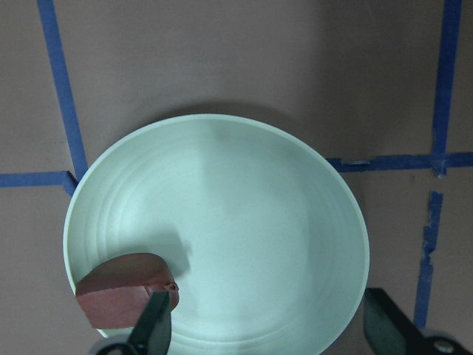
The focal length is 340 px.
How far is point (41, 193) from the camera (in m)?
0.243
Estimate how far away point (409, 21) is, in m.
0.199
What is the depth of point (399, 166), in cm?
22.5
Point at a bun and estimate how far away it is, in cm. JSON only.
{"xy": [122, 299], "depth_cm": 21.4}
